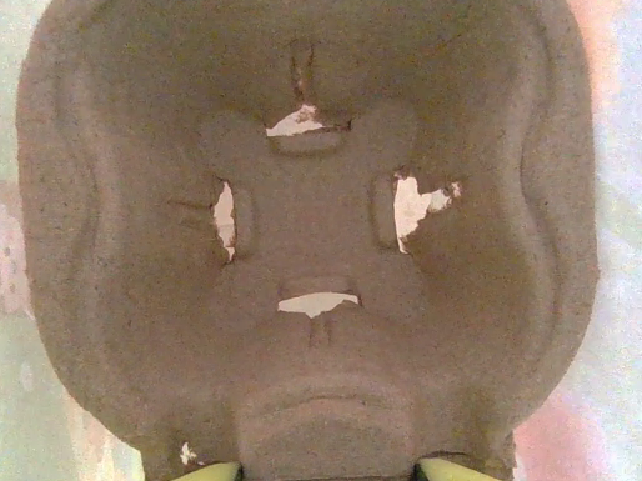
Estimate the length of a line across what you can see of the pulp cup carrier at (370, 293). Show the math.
Physical span ≈ 10.1 cm
Edges: (31, 293), (593, 293)
Span in the image = 593 - 31 = 562 px
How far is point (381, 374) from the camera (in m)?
0.090
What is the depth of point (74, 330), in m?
0.086
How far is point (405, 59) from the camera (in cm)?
10.5
